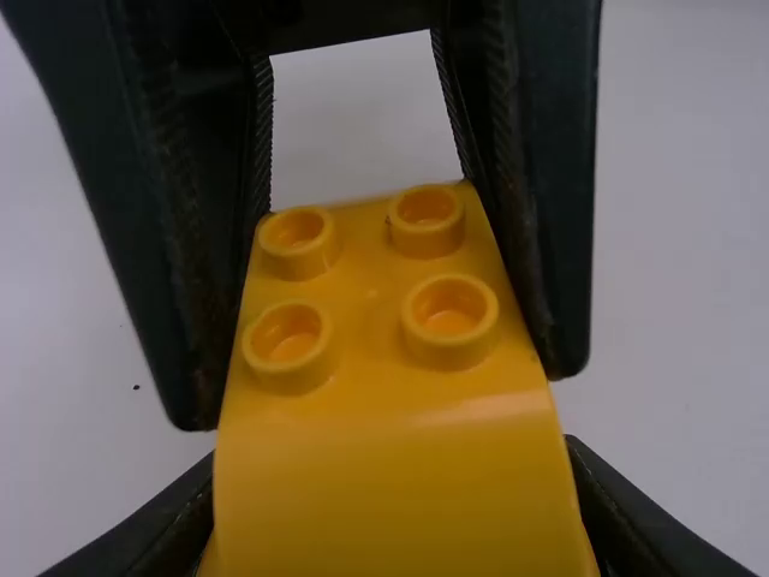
vertical offset, wrist-cam image, gripper line to the yellow block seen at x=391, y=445
(in mm) Number only. Positive means down.
-41
